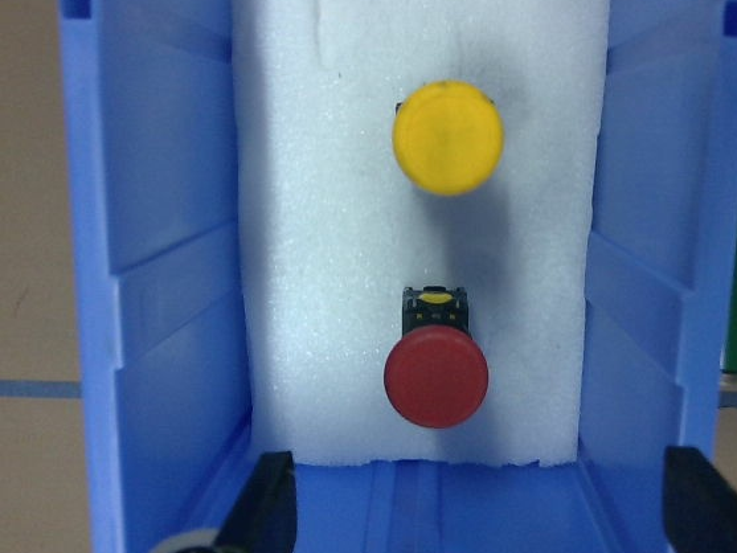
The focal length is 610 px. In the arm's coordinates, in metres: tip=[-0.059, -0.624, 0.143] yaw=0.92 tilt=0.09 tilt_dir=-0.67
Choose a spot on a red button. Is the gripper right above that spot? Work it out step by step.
Red button: at (437, 369)
Going straight down, the gripper lands at: (460, 368)
Offset right in the image ~ -0.009 m
Offset up in the image ~ 0.000 m
Image right, in the arm's axes = (cos(yaw), sin(yaw)) = (cos(0.92), sin(0.92)) = (0.606, 0.796)
Image up, in the arm's axes = (-sin(yaw), cos(yaw)) = (-0.796, 0.606)
Move = offset right * image right + offset up * image up = -0.009 * (0.606, 0.796) + 0.000 * (-0.796, 0.606) = (-0.005, -0.007) m
Target = tip + move = (-0.059, -0.624) + (-0.005, -0.007) = (-0.064, -0.631) m
Length of the move = sqrt((-0.005)**2 + (-0.007)**2) = 0.009 m
Lined up (within 0.02 m)? 0.009 < 0.02, so yes
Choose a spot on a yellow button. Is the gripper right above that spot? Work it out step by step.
Yellow button: at (447, 126)
Going straight down, the gripper lands at: (460, 368)
Offset right in the image ~ -0.004 m
Offset up in the image ~ 0.088 m
Image right, in the arm's axes = (cos(yaw), sin(yaw)) = (cos(0.92), sin(0.92)) = (0.606, 0.796)
Image up, in the arm's axes = (-sin(yaw), cos(yaw)) = (-0.796, 0.606)
Move = offset right * image right + offset up * image up = -0.004 * (0.606, 0.796) + 0.088 * (-0.796, 0.606) = (-0.072, 0.050) m
Target = tip + move = (-0.059, -0.624) + (-0.072, 0.050) = (-0.131, -0.574) m
Length of the move = sqrt((-0.072)**2 + 0.050**2) = 0.088 m
Lined up (within 0.02 m)? 0.088 >= 0.02, so no
